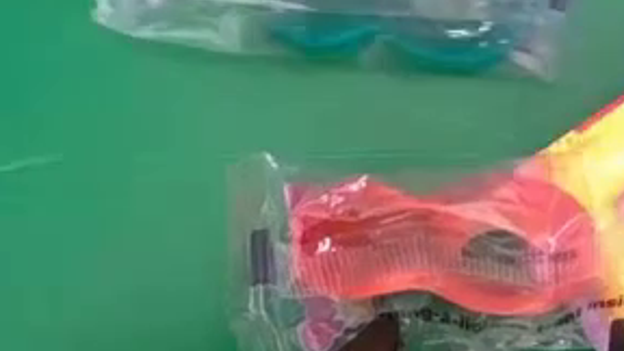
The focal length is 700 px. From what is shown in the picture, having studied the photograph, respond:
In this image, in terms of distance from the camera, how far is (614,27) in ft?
0.39

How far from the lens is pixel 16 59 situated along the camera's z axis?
0.12 metres

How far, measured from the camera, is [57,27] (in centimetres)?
12.2

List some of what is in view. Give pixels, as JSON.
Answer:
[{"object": "clear-wrapped red candy", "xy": [432, 248]}]

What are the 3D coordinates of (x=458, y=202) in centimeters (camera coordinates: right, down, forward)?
(2.4, 0.4, 11.0)

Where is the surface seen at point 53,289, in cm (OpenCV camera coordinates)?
(-4.0, 1.8, 11.6)

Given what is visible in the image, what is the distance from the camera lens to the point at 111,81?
121 millimetres

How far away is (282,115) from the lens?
11.8 cm

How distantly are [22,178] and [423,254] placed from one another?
0.07 m

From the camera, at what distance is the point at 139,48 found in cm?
12.1

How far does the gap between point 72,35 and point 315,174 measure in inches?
1.78

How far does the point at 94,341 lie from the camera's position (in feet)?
0.37

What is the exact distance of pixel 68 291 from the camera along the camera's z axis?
0.12 m

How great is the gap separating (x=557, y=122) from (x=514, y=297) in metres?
0.03
